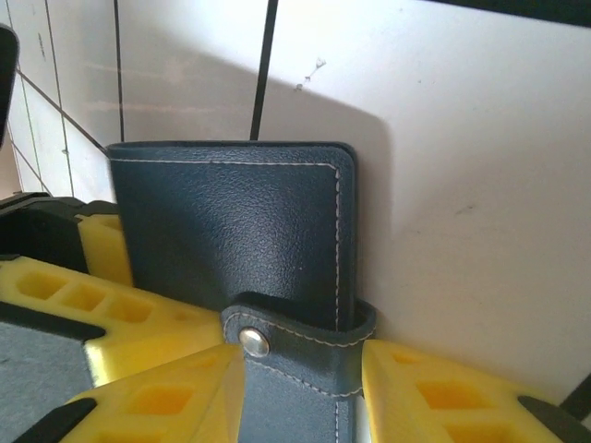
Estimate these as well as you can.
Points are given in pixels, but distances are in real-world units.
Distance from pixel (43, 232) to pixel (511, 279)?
approx 0.144 m
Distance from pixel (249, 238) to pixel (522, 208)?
approx 0.061 m
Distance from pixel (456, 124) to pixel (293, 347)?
approx 0.064 m
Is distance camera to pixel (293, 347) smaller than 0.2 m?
yes
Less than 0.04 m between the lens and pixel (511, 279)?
no
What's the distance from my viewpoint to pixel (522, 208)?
Approximately 0.066 m.
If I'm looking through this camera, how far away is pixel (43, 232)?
0.129 m or so.
